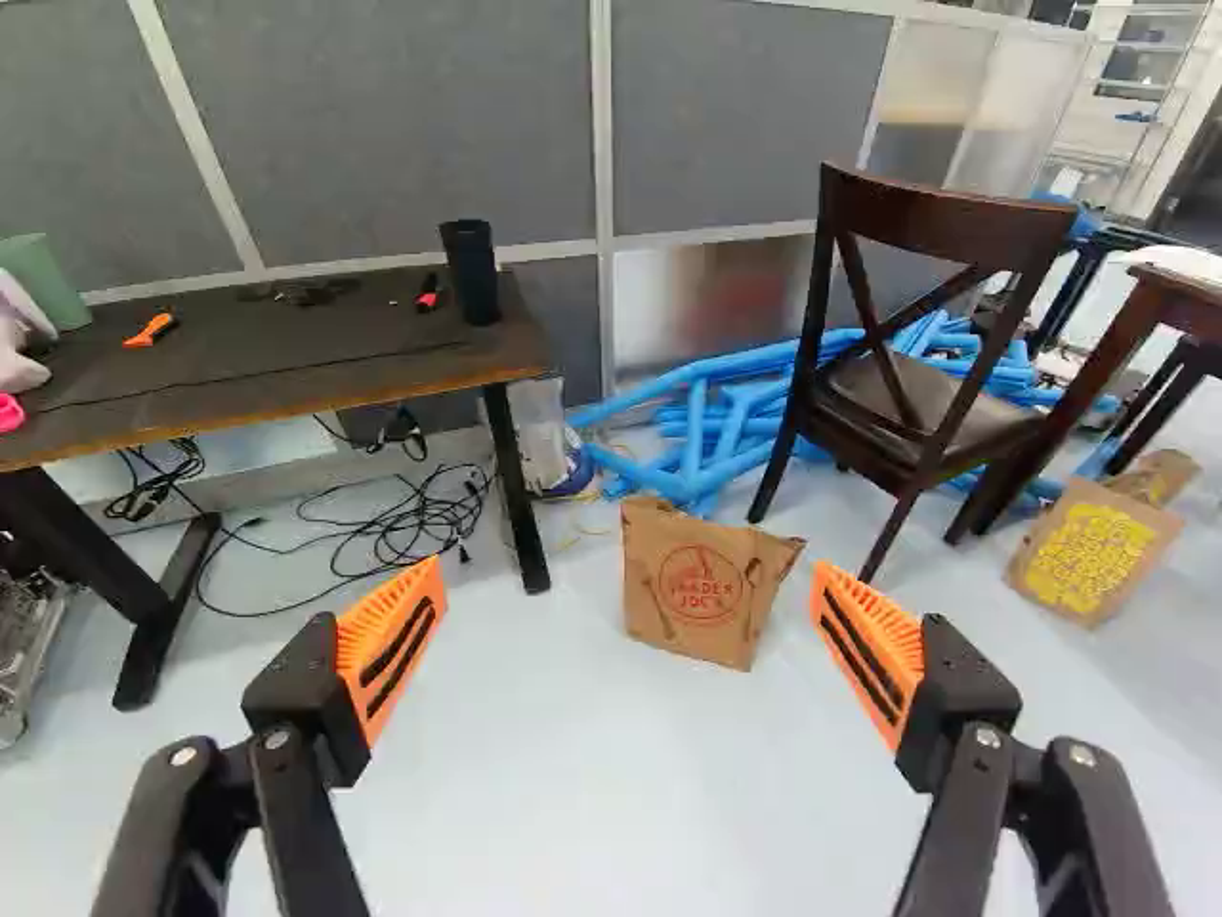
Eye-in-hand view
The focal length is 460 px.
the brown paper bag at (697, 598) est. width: 32.4 cm
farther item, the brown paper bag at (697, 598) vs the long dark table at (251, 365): The brown paper bag
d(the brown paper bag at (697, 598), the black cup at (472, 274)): 77.5 cm
